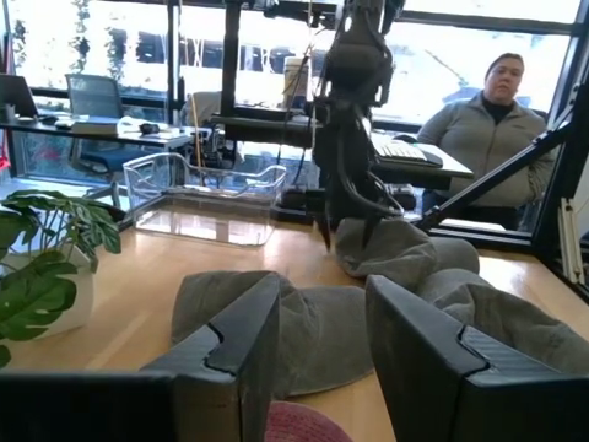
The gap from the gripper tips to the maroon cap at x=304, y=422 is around 7.4 in.
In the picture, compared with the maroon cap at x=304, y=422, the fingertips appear higher.
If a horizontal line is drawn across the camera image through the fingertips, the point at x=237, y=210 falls above it.
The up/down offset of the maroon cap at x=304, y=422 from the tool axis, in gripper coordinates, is 6.2 in down.
